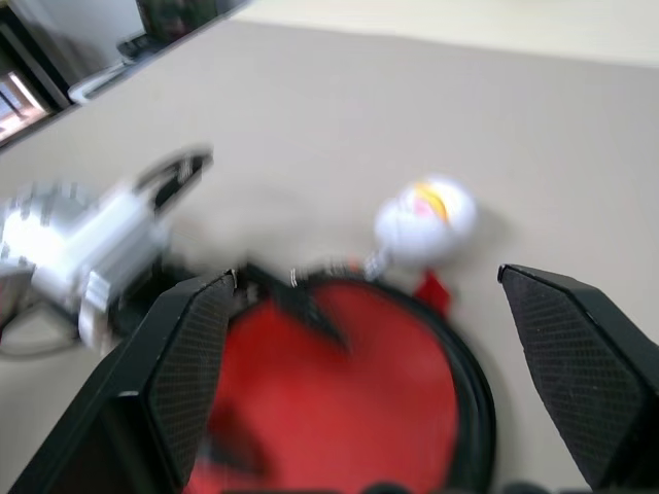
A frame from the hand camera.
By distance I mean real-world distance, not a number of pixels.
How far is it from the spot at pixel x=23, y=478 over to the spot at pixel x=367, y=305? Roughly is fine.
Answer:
0.19 m or so.
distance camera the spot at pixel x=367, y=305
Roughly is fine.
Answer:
Around 0.23 m.
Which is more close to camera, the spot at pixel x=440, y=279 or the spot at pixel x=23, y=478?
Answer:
The spot at pixel x=23, y=478 is the nearer one.
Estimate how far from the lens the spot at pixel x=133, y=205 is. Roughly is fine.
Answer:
0.18 m, roughly.
